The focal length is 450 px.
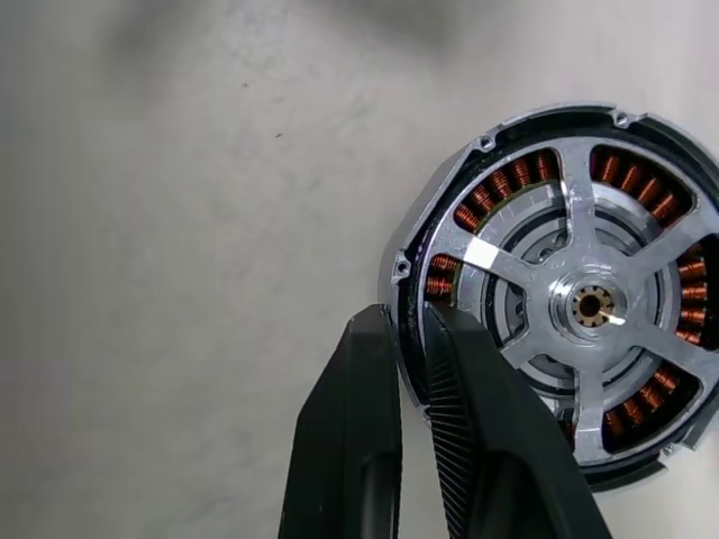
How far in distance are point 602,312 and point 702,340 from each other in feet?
0.100

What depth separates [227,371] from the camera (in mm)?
119

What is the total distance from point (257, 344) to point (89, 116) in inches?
2.91

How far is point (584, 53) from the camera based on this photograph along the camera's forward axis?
5.95 inches

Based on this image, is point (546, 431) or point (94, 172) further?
point (94, 172)

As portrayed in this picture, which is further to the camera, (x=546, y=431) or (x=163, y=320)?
(x=163, y=320)

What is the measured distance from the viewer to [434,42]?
0.448 ft

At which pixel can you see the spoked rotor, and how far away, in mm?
[592,303], 102 mm

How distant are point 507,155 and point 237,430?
0.322 ft

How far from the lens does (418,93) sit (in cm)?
13.5

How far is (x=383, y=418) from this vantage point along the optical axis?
64mm

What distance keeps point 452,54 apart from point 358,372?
0.112 m

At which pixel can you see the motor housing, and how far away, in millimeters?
(562, 299), 101 millimeters

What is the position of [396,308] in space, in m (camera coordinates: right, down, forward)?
(0.010, 0.009, 0.106)

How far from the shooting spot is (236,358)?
0.392 feet

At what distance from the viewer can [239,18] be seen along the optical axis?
0.123 m

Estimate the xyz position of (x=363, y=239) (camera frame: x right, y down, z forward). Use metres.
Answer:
(0.003, -0.009, 0.129)

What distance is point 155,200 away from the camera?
0.380 feet

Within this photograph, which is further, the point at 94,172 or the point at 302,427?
the point at 94,172
